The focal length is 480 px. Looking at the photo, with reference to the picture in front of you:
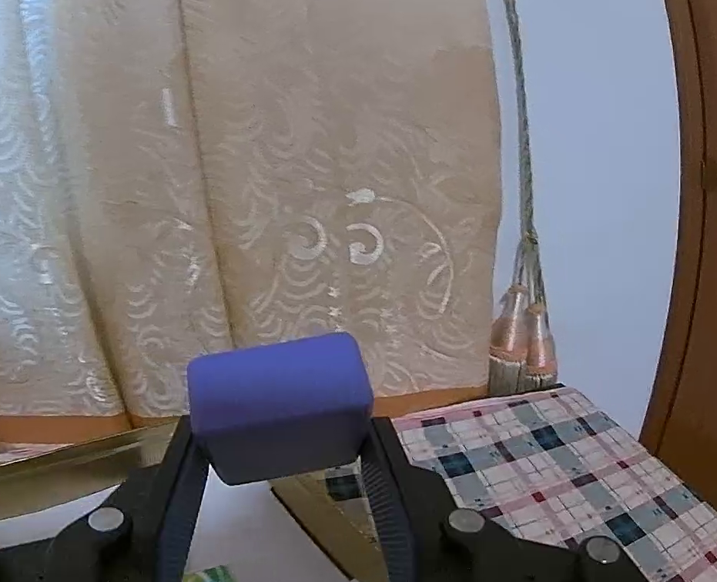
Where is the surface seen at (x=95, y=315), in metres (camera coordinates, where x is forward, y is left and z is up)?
(0.303, 0.188, -0.017)

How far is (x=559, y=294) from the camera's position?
0.457 meters

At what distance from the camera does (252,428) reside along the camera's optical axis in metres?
0.095

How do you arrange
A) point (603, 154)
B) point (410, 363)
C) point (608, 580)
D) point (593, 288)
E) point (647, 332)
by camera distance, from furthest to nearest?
point (647, 332) > point (593, 288) > point (603, 154) > point (410, 363) > point (608, 580)

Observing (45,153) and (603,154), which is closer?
(45,153)

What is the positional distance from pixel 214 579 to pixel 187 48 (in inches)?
11.70

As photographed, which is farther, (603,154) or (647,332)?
(647,332)

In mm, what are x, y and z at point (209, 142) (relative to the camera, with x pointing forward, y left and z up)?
(273, 90, 93)

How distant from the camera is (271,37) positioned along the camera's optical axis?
0.256m

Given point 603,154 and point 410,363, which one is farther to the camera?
point 603,154

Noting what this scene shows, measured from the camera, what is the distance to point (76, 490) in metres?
0.255

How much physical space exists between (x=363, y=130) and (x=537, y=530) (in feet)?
0.900

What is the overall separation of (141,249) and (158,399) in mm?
118

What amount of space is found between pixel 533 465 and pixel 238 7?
1.200 ft

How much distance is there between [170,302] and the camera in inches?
12.02

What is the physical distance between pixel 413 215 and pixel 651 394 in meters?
0.499

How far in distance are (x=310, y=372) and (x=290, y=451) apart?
0.022 meters

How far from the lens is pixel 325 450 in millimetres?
110

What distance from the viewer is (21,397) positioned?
30.1 cm

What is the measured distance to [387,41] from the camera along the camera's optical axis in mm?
274

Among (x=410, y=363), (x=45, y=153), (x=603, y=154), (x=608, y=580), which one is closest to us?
(x=608, y=580)

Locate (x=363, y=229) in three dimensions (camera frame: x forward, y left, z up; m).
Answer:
(0.315, -0.004, 0.041)

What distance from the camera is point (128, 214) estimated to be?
281mm
